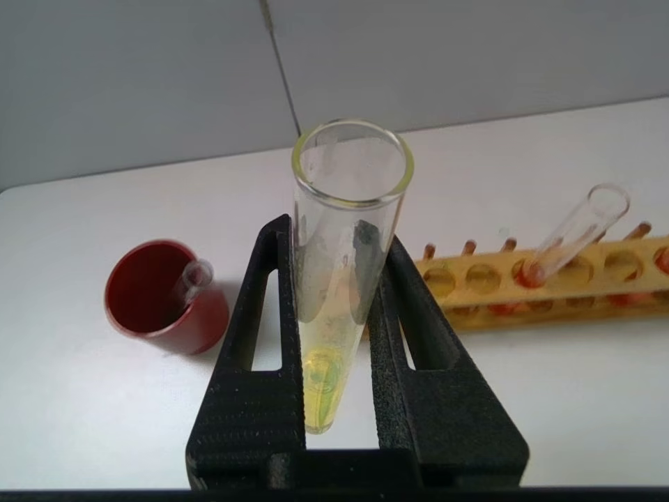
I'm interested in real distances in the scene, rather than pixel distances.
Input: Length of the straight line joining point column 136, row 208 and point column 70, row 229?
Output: 8.4 centimetres
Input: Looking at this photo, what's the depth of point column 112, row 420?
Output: 39.2 centimetres
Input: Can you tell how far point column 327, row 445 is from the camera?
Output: 36.9 centimetres
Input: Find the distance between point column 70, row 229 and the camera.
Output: 48.9 centimetres
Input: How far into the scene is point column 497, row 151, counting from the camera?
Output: 47.1 centimetres
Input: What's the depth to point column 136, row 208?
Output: 49.1 centimetres
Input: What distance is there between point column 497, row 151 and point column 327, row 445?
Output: 32.6 centimetres
